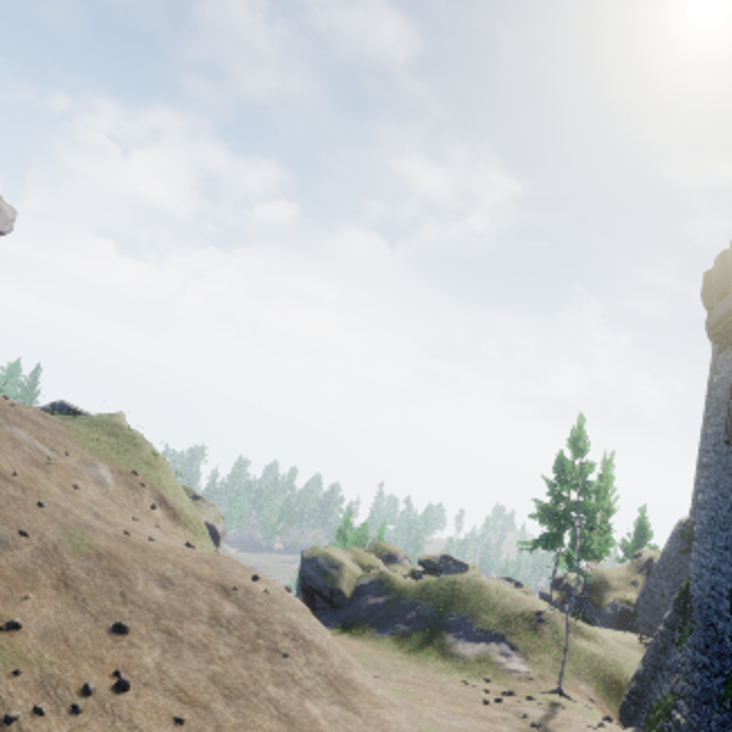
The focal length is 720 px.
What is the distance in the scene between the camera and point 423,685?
25.8 m

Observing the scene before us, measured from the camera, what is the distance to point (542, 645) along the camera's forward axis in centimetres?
3034

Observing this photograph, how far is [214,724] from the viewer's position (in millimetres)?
15554

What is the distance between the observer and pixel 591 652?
104 feet

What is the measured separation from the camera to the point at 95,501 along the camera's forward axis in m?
24.3

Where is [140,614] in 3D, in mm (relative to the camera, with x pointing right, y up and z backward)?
(-4680, -5223, -18080)

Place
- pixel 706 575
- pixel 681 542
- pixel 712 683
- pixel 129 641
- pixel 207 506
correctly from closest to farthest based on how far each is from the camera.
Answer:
pixel 129 641
pixel 712 683
pixel 706 575
pixel 681 542
pixel 207 506

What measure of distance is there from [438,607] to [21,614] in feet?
68.9

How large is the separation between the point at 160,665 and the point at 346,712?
438cm

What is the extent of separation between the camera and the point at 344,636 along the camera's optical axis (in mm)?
34204

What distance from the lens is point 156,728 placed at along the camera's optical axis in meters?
14.7

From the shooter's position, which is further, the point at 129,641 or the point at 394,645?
the point at 394,645

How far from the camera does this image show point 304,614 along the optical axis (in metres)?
21.1

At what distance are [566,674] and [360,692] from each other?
42.9 feet

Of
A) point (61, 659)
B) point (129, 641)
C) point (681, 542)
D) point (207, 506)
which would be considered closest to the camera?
point (61, 659)

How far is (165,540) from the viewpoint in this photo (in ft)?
76.8

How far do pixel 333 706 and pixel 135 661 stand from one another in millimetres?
4538

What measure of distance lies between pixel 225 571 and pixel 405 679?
8.75m

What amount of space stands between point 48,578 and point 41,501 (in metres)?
3.79

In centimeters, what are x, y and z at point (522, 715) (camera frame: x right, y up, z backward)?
(508, -1050, -2352)

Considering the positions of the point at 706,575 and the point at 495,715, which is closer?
the point at 495,715

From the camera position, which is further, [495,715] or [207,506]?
[207,506]

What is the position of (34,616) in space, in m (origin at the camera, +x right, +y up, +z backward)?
(-6.19, -4.65, -16.41)
